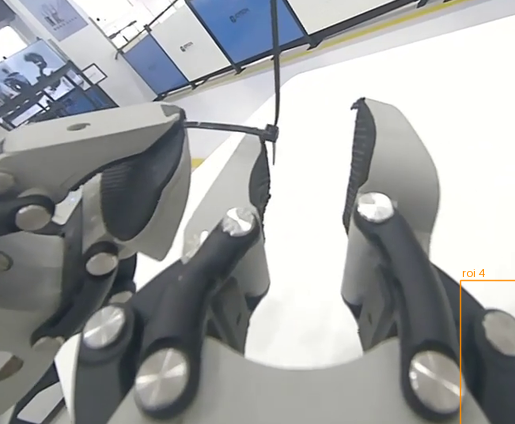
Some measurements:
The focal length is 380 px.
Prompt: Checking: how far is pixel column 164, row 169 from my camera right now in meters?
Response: 0.15

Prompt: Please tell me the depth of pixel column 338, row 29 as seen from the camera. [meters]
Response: 2.63

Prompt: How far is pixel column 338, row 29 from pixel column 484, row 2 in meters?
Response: 1.25

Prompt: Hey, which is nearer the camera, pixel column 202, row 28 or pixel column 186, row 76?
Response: pixel column 202, row 28

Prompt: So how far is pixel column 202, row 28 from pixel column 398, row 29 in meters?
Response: 2.40

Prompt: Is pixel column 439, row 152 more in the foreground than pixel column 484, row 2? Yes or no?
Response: Yes.

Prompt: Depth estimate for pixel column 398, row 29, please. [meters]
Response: 2.00

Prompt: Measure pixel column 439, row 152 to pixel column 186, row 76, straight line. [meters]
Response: 4.82

